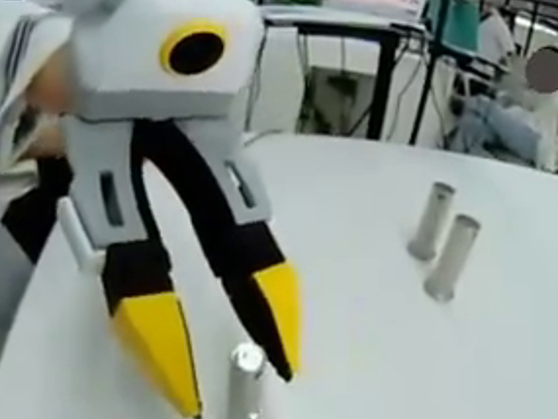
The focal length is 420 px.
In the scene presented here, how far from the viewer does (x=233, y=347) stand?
0.23m

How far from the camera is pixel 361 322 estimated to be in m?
0.26

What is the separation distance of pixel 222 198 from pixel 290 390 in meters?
0.11

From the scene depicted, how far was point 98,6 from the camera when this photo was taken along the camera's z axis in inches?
5.62

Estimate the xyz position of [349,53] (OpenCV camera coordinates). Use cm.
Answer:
(35.0, -78.2, 194.8)

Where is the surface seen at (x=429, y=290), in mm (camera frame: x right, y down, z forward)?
(114, 56, 295)

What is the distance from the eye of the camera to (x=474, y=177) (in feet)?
1.78

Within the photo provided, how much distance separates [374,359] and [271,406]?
0.240 ft

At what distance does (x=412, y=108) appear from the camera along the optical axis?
1996 mm

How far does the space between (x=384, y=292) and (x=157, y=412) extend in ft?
0.59

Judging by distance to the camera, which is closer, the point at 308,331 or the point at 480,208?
the point at 308,331

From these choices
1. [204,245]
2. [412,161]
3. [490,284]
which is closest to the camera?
[204,245]

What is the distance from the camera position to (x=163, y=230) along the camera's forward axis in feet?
1.07

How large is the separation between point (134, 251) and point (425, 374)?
0.600ft

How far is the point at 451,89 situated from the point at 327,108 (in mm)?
756

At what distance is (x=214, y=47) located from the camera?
0.15 meters

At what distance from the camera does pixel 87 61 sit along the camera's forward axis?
0.14 m

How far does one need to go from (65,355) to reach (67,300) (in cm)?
4.9

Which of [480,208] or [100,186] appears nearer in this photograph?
[100,186]

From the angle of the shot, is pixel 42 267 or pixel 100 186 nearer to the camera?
pixel 100 186

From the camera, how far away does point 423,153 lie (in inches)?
23.05

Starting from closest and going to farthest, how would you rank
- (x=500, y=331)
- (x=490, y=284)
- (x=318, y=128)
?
(x=500, y=331) → (x=490, y=284) → (x=318, y=128)

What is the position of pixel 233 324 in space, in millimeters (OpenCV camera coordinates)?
(-27, 69, 245)
